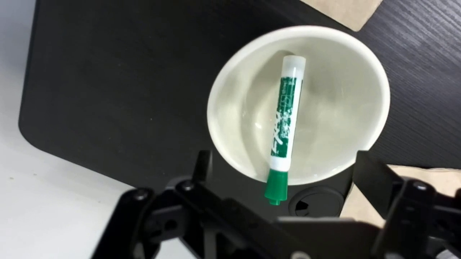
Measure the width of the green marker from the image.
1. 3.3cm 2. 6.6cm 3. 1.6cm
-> 3. 1.6cm
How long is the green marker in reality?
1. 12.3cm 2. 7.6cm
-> 1. 12.3cm
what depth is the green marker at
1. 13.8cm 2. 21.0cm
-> 2. 21.0cm
